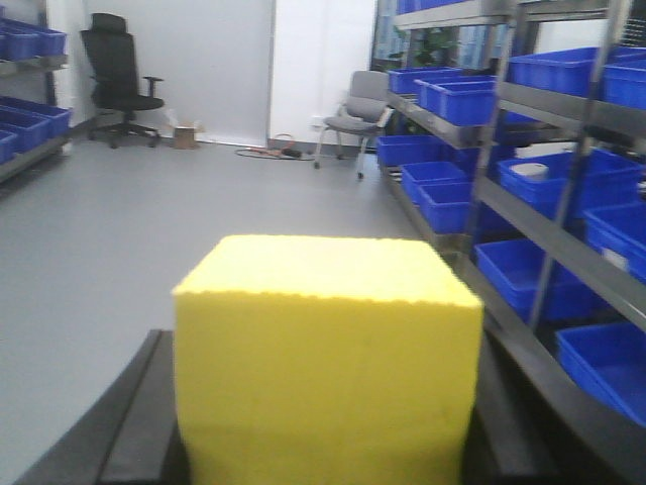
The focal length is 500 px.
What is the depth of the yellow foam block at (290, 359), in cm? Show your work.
Real span ≈ 4.7 cm
Endpoints: (174, 359), (477, 359)
Span in the image = 477 − 174 = 303 px
Distance from the camera = focal length × real span ÷ span in the image = 500 × 4.7 ÷ 303 = 7.8 cm
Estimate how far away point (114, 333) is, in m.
1.836
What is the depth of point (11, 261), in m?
2.281
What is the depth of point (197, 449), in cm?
8.1
